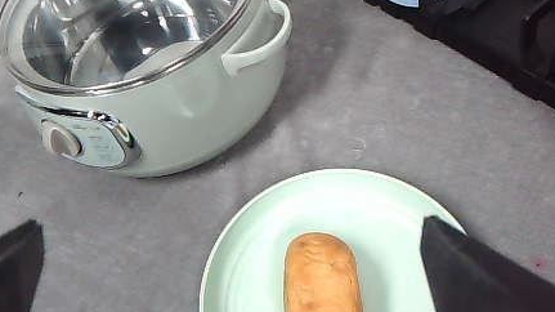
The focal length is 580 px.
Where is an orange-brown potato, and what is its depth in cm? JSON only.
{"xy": [323, 299], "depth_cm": 37.9}
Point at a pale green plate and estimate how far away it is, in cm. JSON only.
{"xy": [247, 294], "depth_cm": 44.1}
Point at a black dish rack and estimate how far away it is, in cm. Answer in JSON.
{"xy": [531, 36], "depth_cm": 48.3}
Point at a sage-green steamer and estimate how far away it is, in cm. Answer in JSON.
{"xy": [196, 112], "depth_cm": 46.1}
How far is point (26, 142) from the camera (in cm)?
61.2
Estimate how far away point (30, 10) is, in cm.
54.9
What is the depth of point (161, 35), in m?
0.610
